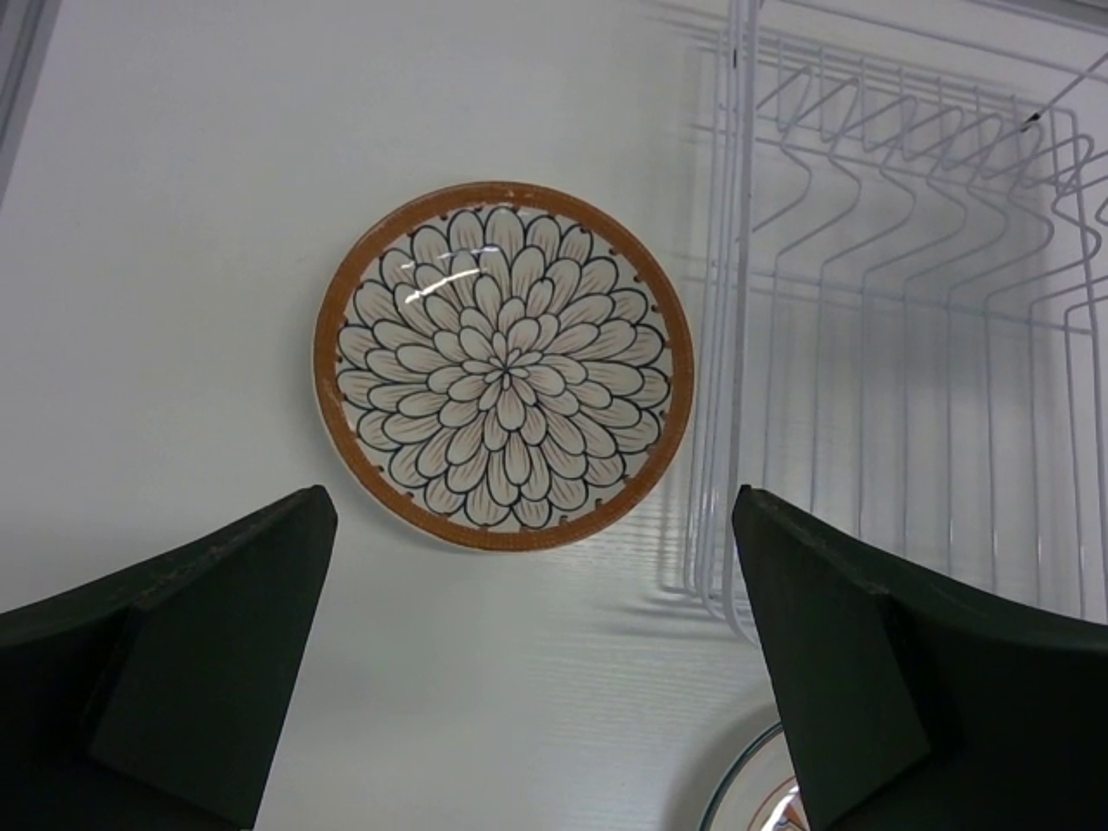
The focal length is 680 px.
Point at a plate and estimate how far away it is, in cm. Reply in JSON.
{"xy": [506, 347], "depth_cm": 39.2}
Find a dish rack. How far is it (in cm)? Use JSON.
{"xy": [906, 315], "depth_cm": 45.2}
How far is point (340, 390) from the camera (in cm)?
35.2
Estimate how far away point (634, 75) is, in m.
0.45
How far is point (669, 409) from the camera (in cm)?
38.4
